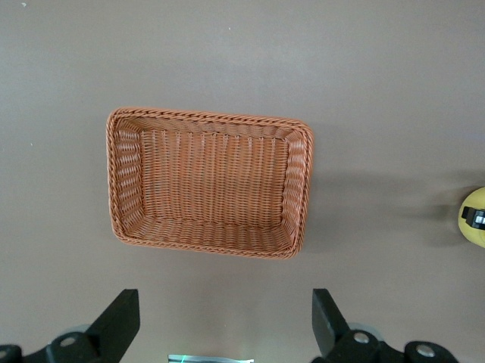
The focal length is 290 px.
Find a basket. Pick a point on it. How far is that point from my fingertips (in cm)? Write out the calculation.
Where the fingertips would meet: pixel (226, 295), depth ≈ 16.4 cm
Basket: pixel (208, 182), depth ≈ 55.5 cm
Forward = object depth − fingertip depth = 55.5 − 16.4 = 39.1 cm
Right of the fingertips ≈ -5.8 cm
Down from the fingertips ≈ -6.6 cm
Straight-line distance = √(forward² + right² + down²) = √(39.1² + (-5.8)² + (-6.6)²) = 40.1 cm
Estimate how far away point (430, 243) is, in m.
0.562
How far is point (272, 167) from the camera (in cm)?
54.0
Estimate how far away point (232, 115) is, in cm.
44.2
